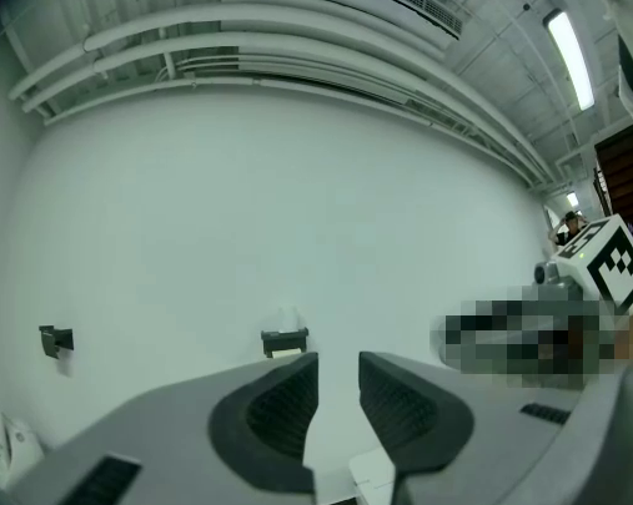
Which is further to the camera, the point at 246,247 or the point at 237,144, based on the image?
the point at 237,144

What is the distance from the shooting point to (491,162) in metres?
1.560

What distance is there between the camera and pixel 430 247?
97.4 cm

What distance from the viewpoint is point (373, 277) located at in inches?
33.07

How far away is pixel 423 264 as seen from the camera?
3.053 ft

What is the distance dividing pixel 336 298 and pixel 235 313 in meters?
0.407

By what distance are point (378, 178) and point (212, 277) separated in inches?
38.20

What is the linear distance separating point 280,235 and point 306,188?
0.872 ft

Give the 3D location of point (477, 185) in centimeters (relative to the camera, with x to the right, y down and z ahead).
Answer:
(145.1, -64.5, 132.4)

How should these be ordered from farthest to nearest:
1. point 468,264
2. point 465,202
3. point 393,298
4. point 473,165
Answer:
point 473,165 → point 465,202 → point 468,264 → point 393,298

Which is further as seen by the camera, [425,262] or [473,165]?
[473,165]

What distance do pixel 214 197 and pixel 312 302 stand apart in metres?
0.616

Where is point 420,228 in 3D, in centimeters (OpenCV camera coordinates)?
(59.5, -14.4, 98.9)

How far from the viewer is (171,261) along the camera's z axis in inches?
26.03

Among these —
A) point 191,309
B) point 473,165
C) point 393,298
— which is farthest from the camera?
point 473,165

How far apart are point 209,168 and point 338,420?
1.261 metres

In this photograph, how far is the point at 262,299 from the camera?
708 mm

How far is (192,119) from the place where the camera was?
2.768 ft

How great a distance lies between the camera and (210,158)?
2.649 ft

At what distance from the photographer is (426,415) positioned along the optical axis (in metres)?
0.046

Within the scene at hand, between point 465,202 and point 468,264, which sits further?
point 465,202

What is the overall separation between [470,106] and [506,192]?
1.231m

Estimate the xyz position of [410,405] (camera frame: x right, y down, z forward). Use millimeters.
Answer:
(36, 61, 56)
